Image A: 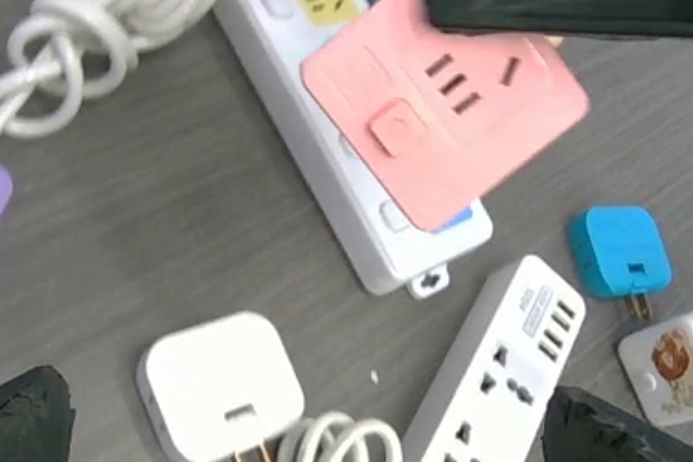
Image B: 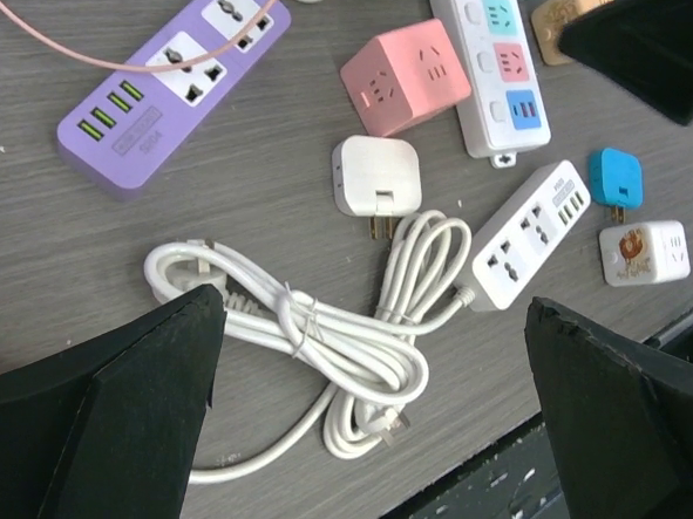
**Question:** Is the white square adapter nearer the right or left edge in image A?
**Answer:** left

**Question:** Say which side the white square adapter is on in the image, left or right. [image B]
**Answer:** right

